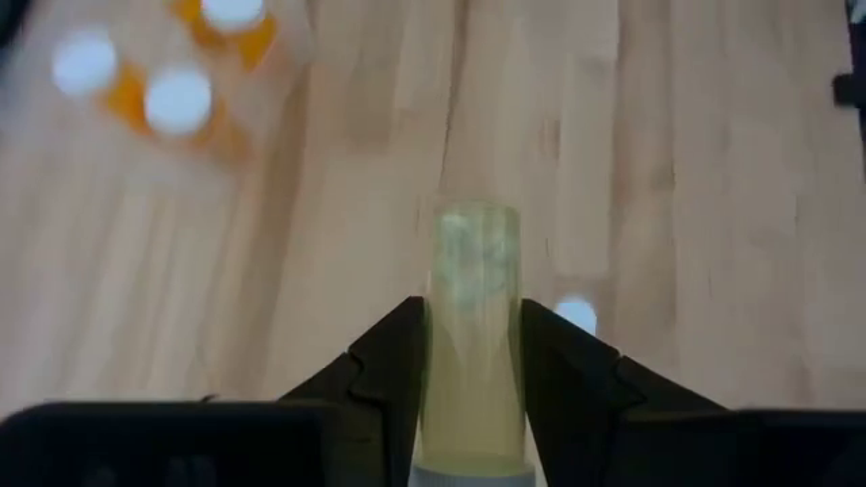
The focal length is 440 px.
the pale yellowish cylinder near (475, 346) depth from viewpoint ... 9.4 cm
